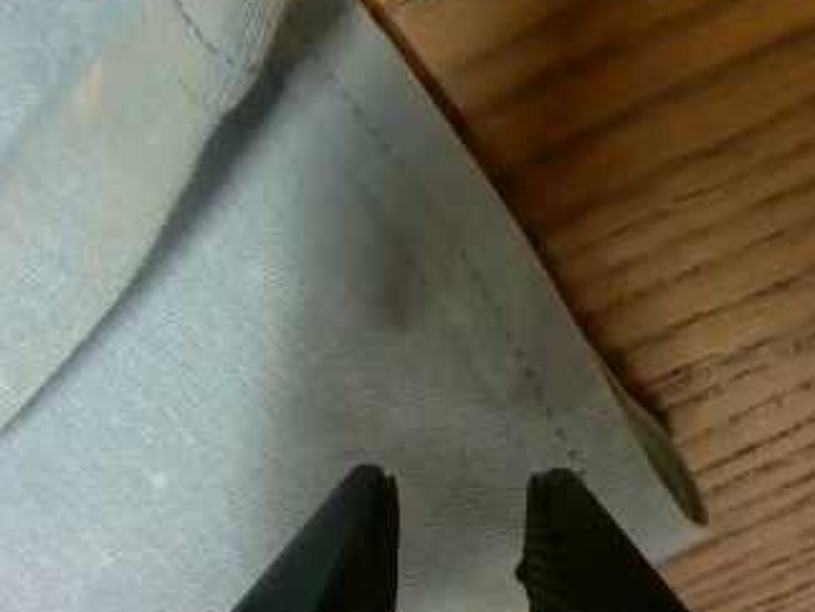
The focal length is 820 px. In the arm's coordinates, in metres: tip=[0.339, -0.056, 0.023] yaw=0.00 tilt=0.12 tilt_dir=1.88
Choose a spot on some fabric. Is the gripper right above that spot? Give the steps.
Fabric: at (97, 266)
Spot straight below the gripper: (466, 379)
Offset right in the picture ≈ -0.054 m
Offset up in the picture ≈ 0.018 m
Picture right, in the arm's axes = (cos(yaw), sin(yaw)) = (cos(0.00), sin(0.00)) = (1.000, 0.000)
Picture up, in the arm's axes = (-sin(yaw), cos(yaw)) = (0.000, 1.000)
Move = offset right * picture right + offset up * picture up = -0.054 * (1.000, 0.000) + 0.018 * (0.000, 1.000) = (-0.054, 0.018) m
New position = tip + move = (0.339, -0.056) + (-0.054, 0.018) = (0.285, -0.038) m
Length of the move = sqrt((-0.054)^2 + 0.018^2) = 0.057 m
Lined up (within 0.02 m)? 0.057 >= 0.02, so no
